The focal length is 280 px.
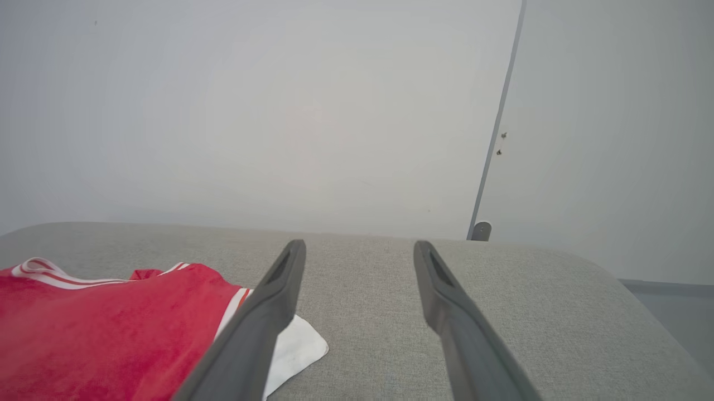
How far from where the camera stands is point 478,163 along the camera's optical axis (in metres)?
0.560

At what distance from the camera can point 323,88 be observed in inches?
20.39

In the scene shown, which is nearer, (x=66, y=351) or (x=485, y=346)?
(x=485, y=346)

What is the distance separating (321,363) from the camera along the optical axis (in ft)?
0.831

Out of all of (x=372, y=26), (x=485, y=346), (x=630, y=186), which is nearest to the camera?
(x=485, y=346)

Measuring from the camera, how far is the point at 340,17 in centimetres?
46.1

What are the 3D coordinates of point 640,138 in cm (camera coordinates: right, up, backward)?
(58.3, 12.9, -54.7)

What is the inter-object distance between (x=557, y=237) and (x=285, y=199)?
656 mm

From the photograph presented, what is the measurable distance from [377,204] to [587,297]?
386mm

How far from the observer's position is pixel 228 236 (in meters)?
0.449

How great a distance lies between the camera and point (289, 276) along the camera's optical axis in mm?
93

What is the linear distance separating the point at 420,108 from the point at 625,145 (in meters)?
0.443

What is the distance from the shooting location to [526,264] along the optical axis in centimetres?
39.4

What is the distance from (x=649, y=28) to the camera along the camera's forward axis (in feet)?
1.510

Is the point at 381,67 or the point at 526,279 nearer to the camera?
the point at 526,279

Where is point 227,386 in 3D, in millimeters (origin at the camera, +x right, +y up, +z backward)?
(-28, -41, -60)

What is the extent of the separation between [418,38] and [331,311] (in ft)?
1.477

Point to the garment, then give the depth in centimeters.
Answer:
(105,328), 21.9 centimeters
